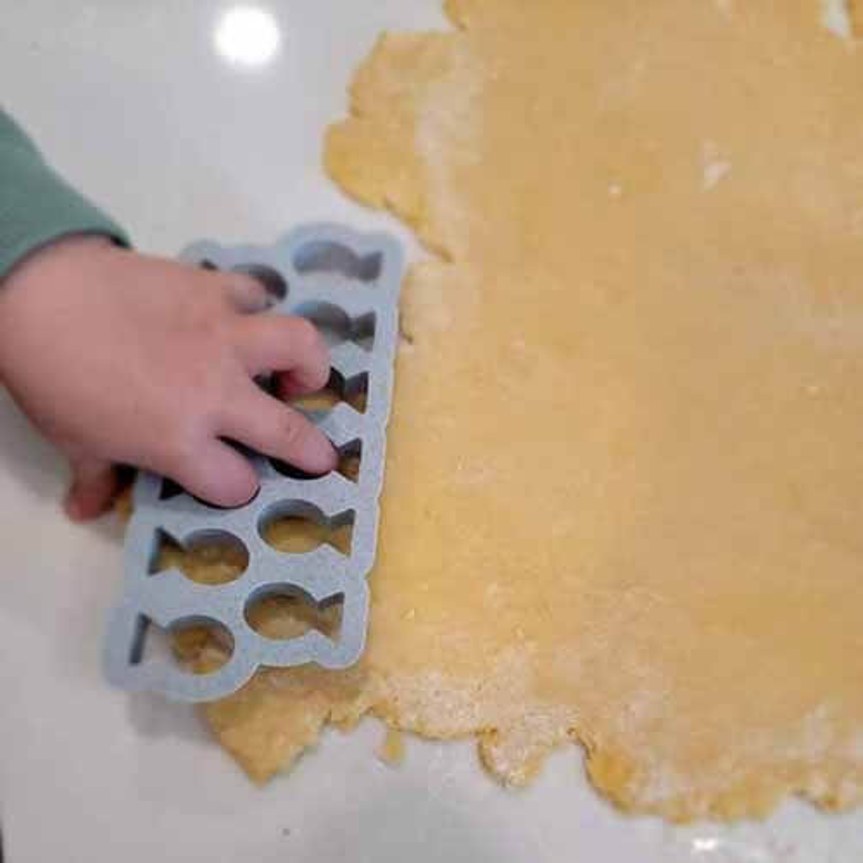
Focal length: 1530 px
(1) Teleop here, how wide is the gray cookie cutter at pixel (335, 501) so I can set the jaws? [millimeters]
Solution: 82 millimeters
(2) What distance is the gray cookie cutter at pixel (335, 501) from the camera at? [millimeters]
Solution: 523 millimeters
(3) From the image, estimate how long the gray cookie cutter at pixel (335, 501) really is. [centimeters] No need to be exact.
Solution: 17 centimeters
